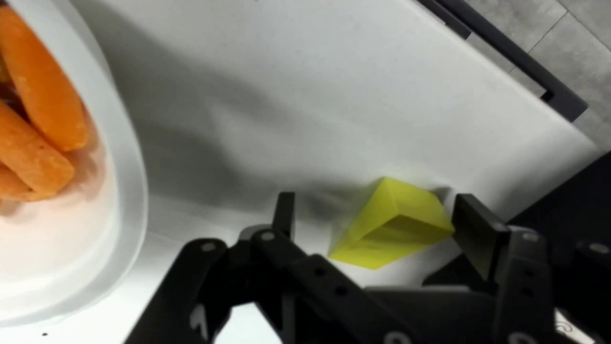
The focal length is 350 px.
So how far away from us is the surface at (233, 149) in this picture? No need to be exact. 6 inches
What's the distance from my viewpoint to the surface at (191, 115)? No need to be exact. 5 inches
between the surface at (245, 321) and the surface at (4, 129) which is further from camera The surface at (245, 321)
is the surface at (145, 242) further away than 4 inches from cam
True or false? True
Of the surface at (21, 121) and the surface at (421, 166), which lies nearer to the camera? The surface at (21, 121)
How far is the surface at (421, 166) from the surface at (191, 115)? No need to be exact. 4 inches
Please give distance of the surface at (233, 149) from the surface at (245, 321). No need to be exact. 5 inches
